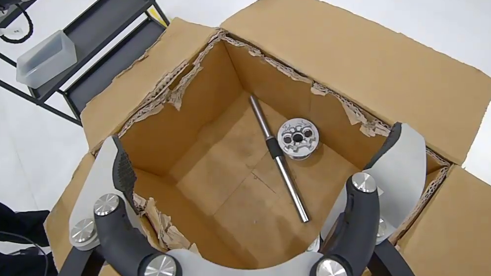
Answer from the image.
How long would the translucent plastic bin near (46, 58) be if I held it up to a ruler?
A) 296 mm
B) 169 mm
A
